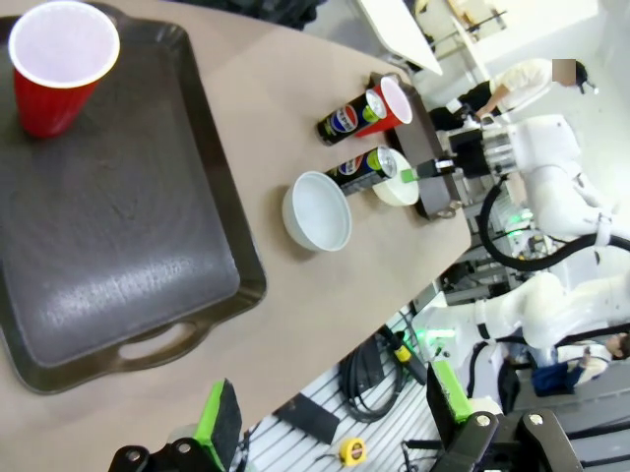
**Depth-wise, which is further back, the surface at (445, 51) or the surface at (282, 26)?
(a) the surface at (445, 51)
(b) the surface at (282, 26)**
a

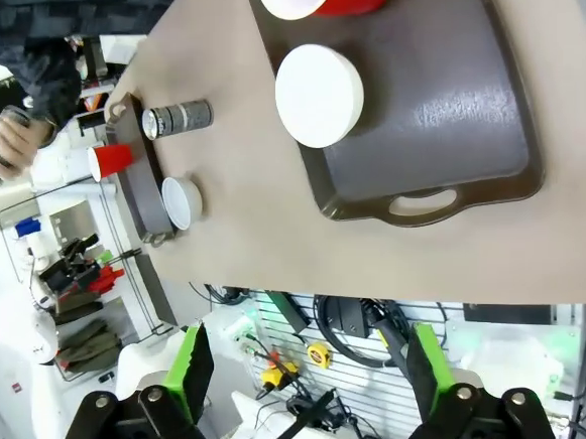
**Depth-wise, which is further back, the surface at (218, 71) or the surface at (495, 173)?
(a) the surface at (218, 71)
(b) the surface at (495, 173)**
a

